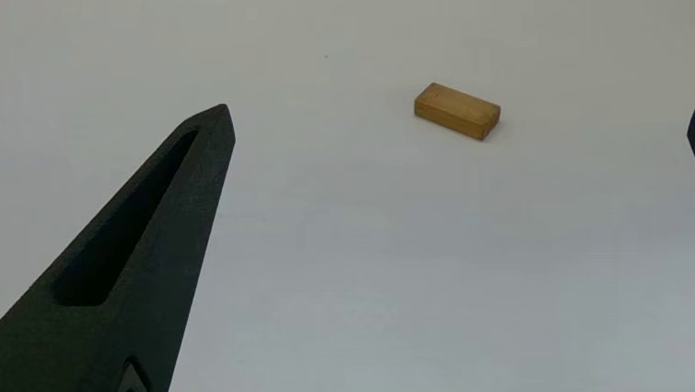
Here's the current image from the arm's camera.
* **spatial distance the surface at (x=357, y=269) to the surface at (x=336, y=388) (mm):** 72
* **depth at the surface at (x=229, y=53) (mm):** 534
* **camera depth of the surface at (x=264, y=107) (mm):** 470
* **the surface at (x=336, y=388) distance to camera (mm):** 293
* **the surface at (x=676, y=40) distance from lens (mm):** 502
